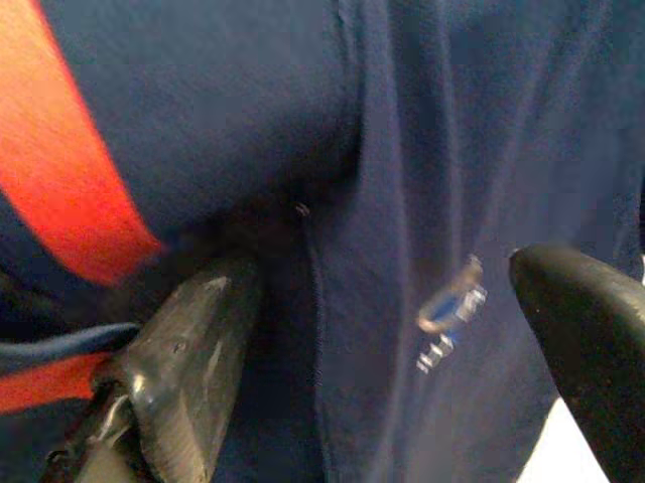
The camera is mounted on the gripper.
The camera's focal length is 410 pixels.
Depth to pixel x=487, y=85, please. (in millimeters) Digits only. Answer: 99
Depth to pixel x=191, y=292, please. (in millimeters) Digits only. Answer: 69
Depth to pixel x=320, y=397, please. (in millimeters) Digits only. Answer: 101
